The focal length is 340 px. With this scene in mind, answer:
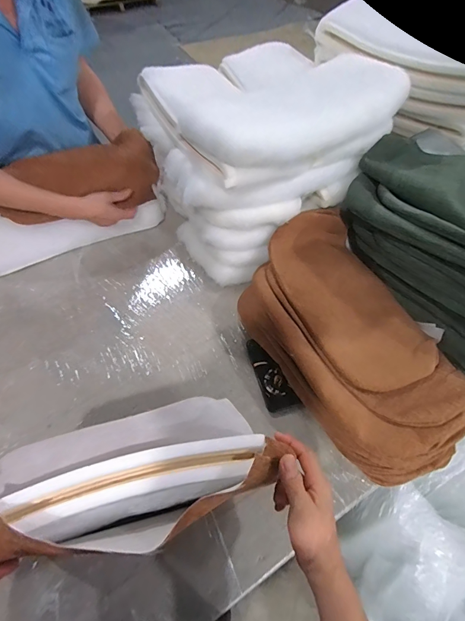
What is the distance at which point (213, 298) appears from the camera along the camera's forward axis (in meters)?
0.84

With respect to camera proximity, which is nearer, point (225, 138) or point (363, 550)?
point (225, 138)

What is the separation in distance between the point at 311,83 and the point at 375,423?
68.8 centimetres

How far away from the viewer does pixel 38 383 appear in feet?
2.33

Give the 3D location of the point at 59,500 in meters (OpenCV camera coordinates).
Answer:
(-0.209, 0.229, 0.407)

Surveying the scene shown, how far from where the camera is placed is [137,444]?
463 millimetres

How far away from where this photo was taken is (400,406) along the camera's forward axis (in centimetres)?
58.2

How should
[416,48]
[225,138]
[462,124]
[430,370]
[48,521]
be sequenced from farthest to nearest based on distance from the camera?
[416,48]
[462,124]
[430,370]
[225,138]
[48,521]

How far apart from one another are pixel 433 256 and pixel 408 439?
32.6 centimetres

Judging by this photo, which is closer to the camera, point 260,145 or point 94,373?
point 260,145

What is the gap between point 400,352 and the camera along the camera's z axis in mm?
650

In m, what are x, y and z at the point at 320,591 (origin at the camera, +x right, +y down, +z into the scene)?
(0.096, 0.306, 0.368)

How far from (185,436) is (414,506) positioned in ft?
2.24

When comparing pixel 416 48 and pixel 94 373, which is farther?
pixel 416 48

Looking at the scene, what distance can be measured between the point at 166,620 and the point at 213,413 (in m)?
0.32

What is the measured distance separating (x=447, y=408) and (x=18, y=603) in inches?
29.00

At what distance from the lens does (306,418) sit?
2.169ft

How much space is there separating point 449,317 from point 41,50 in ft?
3.14

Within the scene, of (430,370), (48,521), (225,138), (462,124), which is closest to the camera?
(48,521)

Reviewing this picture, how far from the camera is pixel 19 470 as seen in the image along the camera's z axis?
0.44m

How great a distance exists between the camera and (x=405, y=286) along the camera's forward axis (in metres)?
0.70

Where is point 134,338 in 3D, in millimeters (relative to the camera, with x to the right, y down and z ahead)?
(-226, 65, 775)

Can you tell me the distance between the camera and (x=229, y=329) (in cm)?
78.3
